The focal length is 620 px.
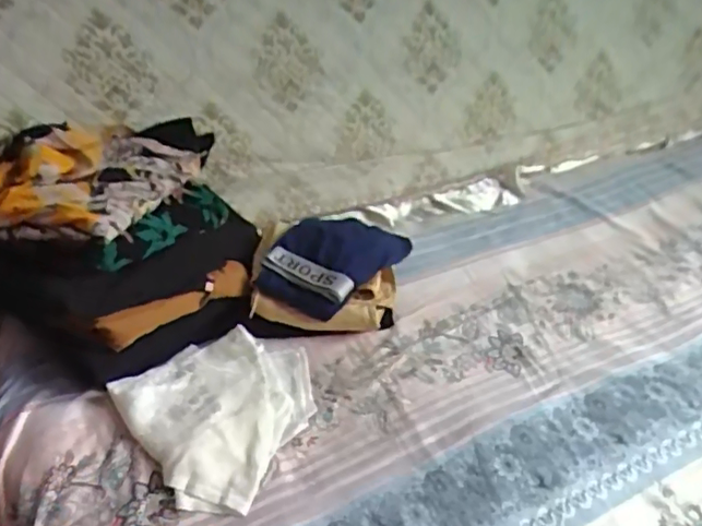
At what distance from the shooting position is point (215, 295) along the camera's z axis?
962 millimetres

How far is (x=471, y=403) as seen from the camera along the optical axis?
2.916 ft

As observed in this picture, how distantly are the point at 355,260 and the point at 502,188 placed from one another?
50.4 centimetres

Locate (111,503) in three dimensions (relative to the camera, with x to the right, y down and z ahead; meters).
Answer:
(-0.293, 0.295, 0.752)

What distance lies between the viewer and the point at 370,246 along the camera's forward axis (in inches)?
39.96

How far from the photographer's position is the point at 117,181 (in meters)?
0.898

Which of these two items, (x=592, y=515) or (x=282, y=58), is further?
(x=282, y=58)

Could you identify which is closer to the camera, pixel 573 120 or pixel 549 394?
pixel 549 394

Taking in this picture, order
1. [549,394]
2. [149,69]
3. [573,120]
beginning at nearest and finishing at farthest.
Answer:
[549,394]
[149,69]
[573,120]

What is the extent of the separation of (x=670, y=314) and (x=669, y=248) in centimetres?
18.9

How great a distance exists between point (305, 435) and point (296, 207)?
49.0 cm

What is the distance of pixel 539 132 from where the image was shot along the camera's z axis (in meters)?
1.315

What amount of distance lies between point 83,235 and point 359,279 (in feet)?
1.367

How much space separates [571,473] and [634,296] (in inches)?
16.21

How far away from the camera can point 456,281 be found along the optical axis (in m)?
1.124

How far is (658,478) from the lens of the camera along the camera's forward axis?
2.668 ft

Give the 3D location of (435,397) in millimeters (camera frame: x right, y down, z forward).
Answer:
(121, 194, 897)

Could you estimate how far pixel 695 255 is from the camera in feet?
3.838

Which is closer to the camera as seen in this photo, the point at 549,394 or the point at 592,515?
the point at 592,515

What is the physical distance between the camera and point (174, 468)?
30.74 inches

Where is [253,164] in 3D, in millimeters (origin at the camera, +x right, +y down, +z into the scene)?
(-183, -186, 1163)

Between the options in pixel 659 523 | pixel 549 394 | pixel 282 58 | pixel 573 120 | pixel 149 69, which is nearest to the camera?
pixel 659 523

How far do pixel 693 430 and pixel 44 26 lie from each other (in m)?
1.115
